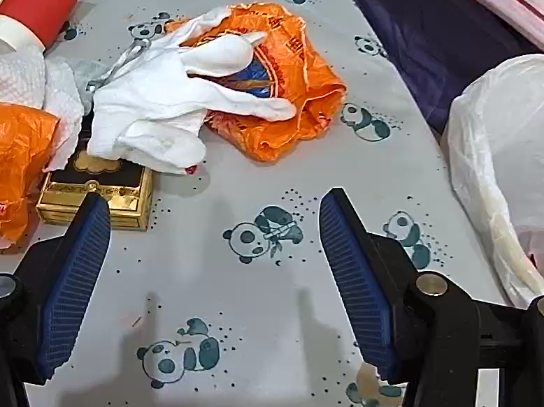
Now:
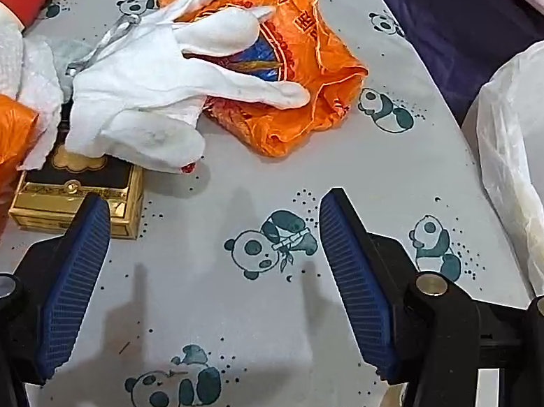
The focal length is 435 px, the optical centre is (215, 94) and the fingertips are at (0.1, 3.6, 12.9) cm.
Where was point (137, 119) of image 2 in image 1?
[149, 128]
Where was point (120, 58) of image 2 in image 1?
[134, 77]
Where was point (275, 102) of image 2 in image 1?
[266, 115]
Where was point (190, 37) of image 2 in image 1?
[193, 60]
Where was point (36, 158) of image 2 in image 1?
[59, 160]
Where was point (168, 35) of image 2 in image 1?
[175, 58]
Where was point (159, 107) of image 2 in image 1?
[167, 119]
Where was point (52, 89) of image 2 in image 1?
[74, 104]
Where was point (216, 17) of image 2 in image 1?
[216, 42]
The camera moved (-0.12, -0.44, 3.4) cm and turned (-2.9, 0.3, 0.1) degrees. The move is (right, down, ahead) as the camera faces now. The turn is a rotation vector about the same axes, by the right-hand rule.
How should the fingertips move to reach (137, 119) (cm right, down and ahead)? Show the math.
Match in image 1: (149, 128)
Lens distortion: small
Without the rotation = (149, 128) rotated by (2.9, -0.3, -0.1) degrees = (147, 106)
Parallax in y = 106 − 119 = -13 px
Pixels from centre = 106 − 94 = 12 px
Depth = (focal length × move down − pixels from centre × move ahead) / parallax = (435 × (-0.44) − 12 × 3.4) / (-13) = (-191.4 − 40.8) / (-13) = -232.2 / (-13) = 17.9 cm
Right of the camera = (x − centre x) × depth / focal length = (137 − 215) × 17.9 / 435 = -3.2 cm
Down from the camera = (y − centre y) × depth / focal length = (119 − 94) × 17.9 / 435 = 1.0 cm
From the fingertips = (right, down, depth) − fingertips = (-3.2, 1.0, 17.9) − (0.1, 3.6, 12.9) = (-3.3, -2.6, 5.0) cm
Between the fingers? no
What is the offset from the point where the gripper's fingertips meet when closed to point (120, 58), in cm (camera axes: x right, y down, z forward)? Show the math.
Match in image 1: (134, 77)
Lens distortion: too large to triangulate
Estimated depth ≈ 19.3 cm
Right of the camera = (x − centre x) × depth / focal length = (120 − 215) × 19.3 / 435 = -4.2 cm
Down from the camera = (y − centre y) × depth / focal length = (58 − 94) × 19.3 / 435 = -1.6 cm
From the fingertips = (right, down, depth) − fingertips = (-4.2, -1.6, 19.3) − (0.1, 3.6, 12.9) = (-4.3, -5.2, 6.4) cm
Between the fingers? no
